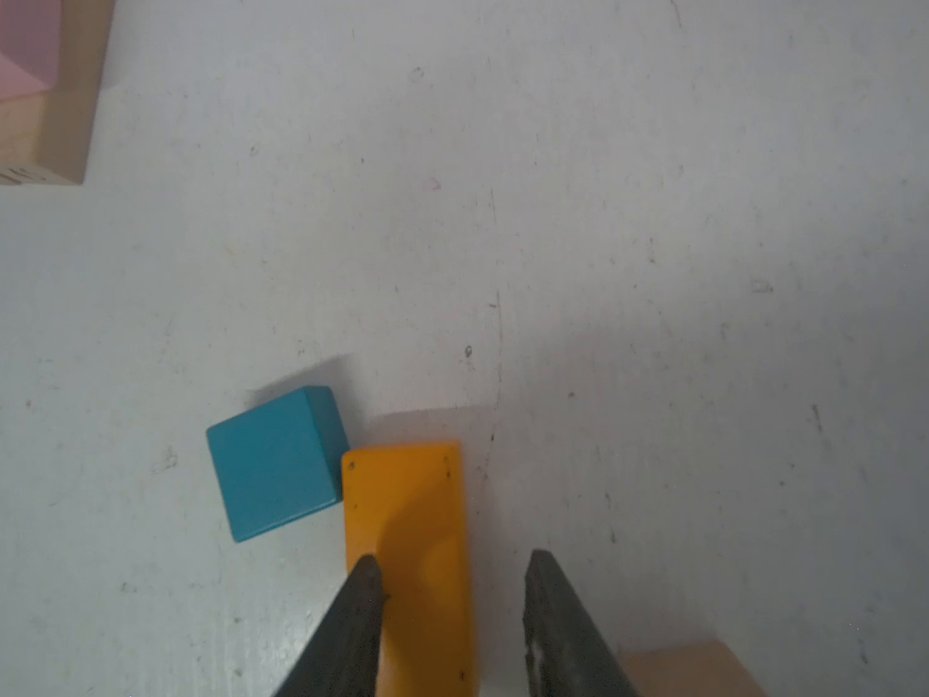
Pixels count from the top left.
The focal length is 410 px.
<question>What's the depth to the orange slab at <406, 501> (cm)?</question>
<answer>Roughly 9.3 centimeters.</answer>
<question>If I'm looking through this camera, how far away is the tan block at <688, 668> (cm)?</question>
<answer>Looks like 9.2 centimeters.</answer>
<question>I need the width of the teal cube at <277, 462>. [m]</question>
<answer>Somewhere near 0.033 meters.</answer>
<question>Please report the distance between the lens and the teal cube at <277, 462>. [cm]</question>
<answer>10.2 centimeters from the camera.</answer>
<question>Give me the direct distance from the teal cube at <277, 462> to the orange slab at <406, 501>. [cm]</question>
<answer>~3.4 centimeters</answer>
